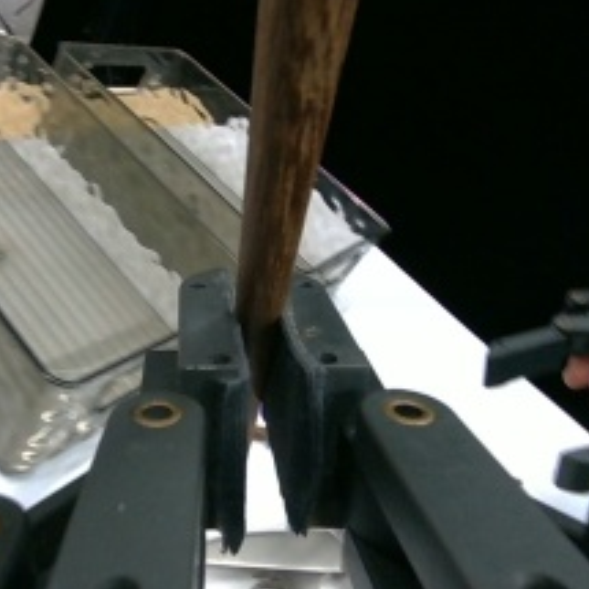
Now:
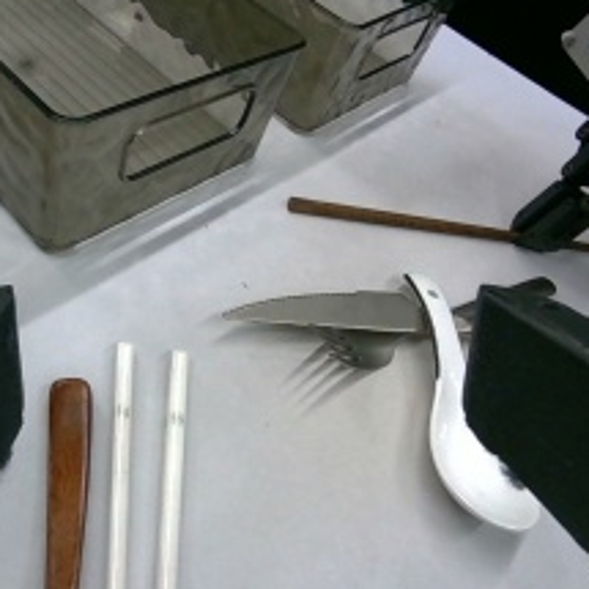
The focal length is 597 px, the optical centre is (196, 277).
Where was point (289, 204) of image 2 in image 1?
hidden
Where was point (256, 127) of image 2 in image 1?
hidden
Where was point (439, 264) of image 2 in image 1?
hidden
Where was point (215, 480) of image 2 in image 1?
out of view
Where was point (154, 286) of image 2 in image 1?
hidden
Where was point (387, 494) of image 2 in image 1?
out of view
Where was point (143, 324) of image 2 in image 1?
hidden
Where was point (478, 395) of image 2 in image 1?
on the gripper
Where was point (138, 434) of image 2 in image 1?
out of view
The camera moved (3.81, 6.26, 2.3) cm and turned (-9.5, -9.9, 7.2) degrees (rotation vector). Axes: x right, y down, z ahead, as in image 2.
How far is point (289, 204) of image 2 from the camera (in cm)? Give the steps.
Same point in image 1: hidden, so can't triangulate
Estimated depth ≈ 33.2 cm
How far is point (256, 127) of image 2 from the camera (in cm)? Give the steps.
Same point in image 1: hidden, so can't triangulate
Estimated depth ≈ 32.5 cm
